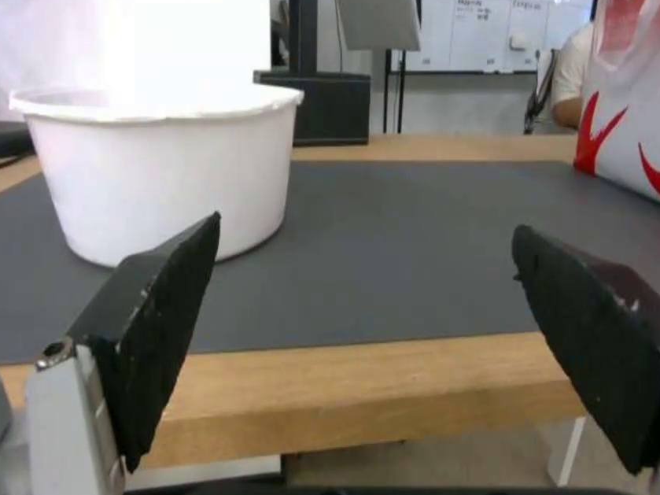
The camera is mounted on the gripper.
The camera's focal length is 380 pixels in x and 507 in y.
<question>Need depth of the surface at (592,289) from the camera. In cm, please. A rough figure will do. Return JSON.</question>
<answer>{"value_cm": 9}</answer>
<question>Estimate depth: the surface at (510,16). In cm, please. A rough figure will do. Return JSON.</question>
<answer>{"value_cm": 281}</answer>
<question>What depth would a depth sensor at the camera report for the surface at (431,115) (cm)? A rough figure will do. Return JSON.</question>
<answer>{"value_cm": 311}</answer>
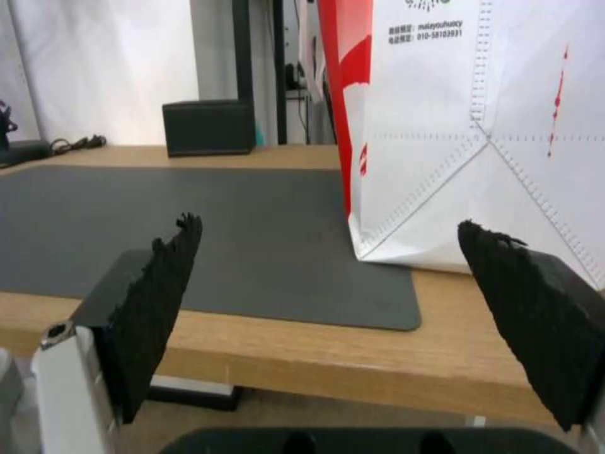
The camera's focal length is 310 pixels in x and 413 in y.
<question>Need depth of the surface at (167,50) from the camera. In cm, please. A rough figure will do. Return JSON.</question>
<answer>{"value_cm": 85}</answer>
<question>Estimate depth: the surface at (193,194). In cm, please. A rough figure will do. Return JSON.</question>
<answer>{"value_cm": 51}</answer>
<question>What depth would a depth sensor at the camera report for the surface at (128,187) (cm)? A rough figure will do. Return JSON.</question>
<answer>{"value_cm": 56}</answer>
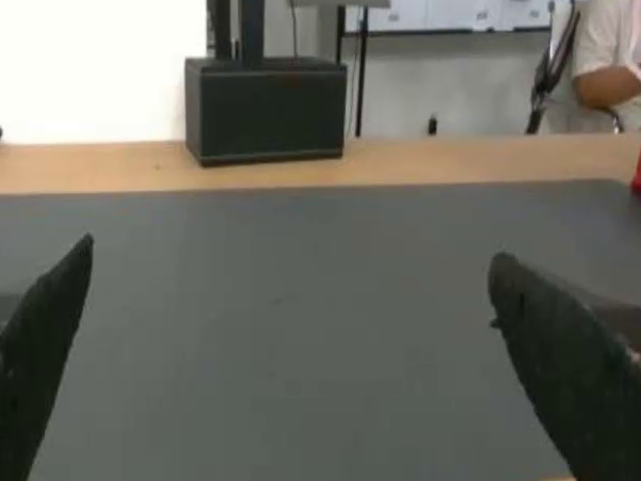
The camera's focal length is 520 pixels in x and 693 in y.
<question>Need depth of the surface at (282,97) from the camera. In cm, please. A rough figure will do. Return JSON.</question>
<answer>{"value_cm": 68}</answer>
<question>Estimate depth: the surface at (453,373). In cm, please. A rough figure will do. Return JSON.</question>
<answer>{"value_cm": 33}</answer>
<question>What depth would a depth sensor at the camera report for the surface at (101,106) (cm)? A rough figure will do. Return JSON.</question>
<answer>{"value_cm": 75}</answer>
